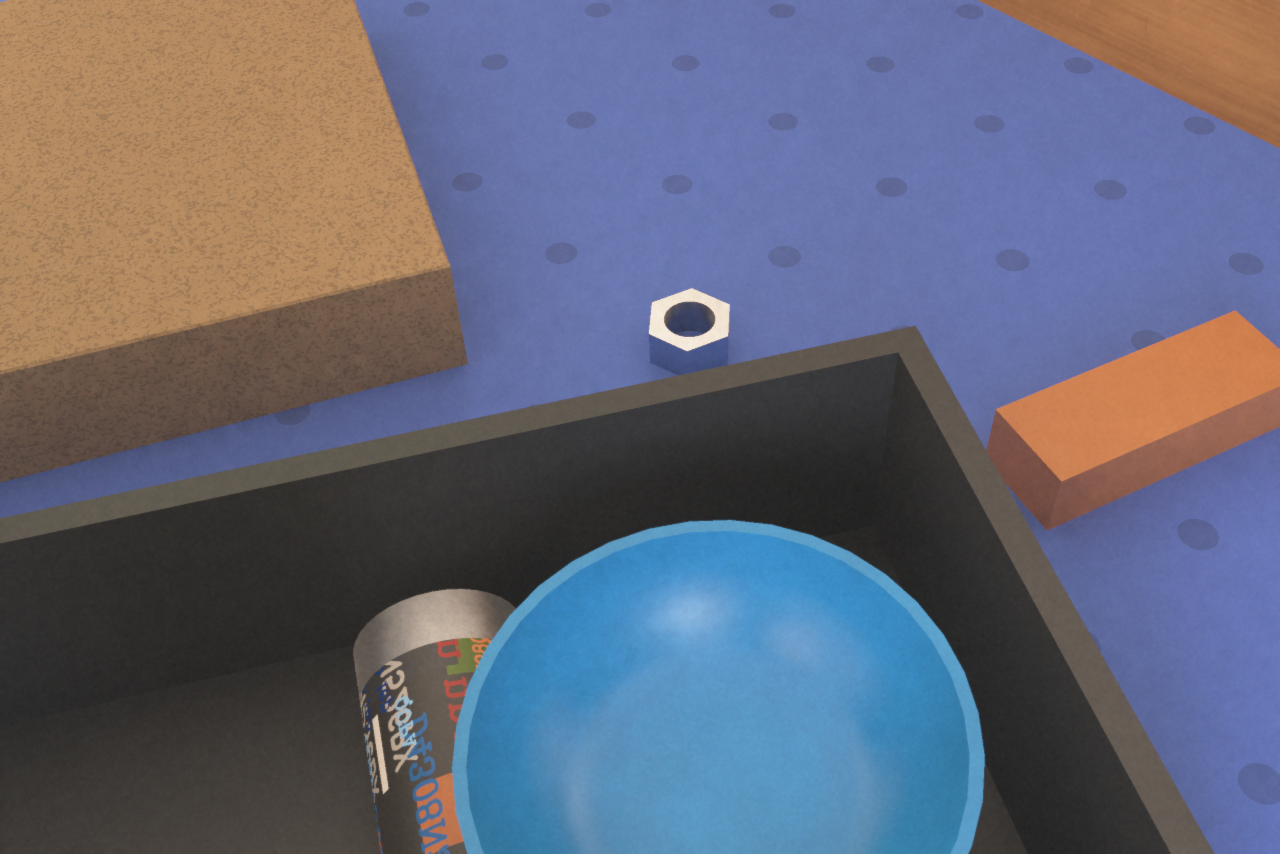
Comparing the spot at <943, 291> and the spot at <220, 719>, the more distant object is the spot at <943, 291>.
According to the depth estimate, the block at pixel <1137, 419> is 41.0 cm from the camera.
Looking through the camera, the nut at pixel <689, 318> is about 46.9 cm away.
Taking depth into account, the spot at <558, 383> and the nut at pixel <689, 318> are 5.0 cm apart.
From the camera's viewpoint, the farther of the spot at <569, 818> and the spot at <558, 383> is the spot at <558, 383>.
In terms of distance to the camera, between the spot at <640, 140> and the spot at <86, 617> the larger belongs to the spot at <640, 140>.
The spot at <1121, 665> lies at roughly 38.1 cm from the camera.
